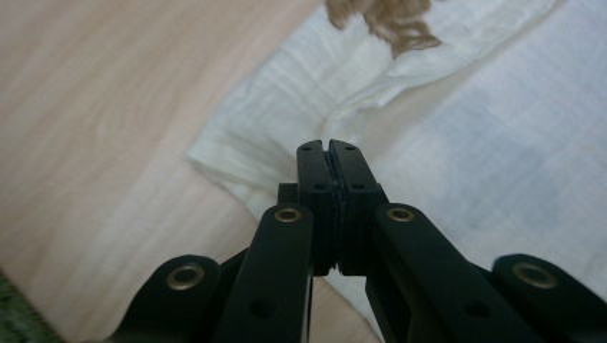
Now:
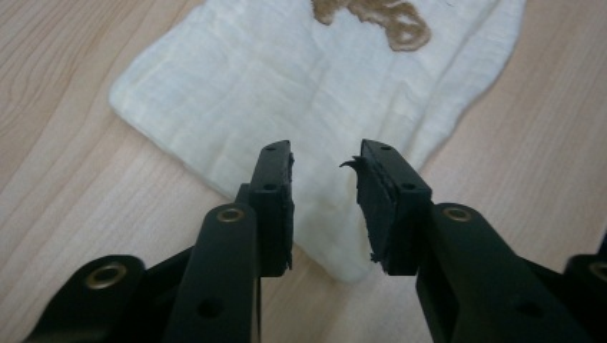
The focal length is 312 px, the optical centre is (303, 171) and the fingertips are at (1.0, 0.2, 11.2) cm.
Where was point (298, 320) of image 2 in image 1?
out of view
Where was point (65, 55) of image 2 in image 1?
[172, 85]
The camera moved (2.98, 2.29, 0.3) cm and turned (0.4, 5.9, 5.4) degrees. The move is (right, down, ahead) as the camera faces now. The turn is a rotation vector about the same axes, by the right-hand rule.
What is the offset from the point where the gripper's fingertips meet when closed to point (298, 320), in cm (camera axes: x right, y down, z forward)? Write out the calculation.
Match in image 1: out of view, so can't triangulate
Depth ≈ 13.1 cm
Right of the camera = (x − centre x) × depth / focal length = (298 − 303) × 13.1 / 312 = -0.2 cm
Down from the camera = (y − centre y) × depth / focal length = (320 − 171) × 13.1 / 312 = 6.3 cm
From the fingertips = (right, down, depth) − fingertips = (-0.2, 6.3, 13.1) − (1.0, 0.2, 11.2) = (-1.2, 6.1, 1.9) cm
Between the fingers? no
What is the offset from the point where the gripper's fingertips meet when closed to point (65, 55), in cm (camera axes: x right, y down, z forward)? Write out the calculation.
Match in image 1: (172, 85)
Lens distortion: small
With the camera's turn undone = (172, 85) rotated by (-0.4, -5.9, -5.4) degrees = (125, 98)
Shift in x = 125 − 65 = 60 px
Pixels from centre = 125 − 303 = -178 px
Depth = (focal length × move right − pixels from centre × move ahead) / shift = (312 × 2.98 − (-178) × 0.3) / 60 = (929.76 − (-53.4)) / 60 = 983.16 / 60 = 16.4 cm
Right of the camera ≈ -12.7 cm
Down from the camera ≈ -6.2 cm
From the fingertips = (right, down, depth) − fingertips = (-12.7, -6.2, 16.4) − (1.0, 0.2, 11.2) = (-13.7, -6.4, 5.2) cm
Between the fingers? no
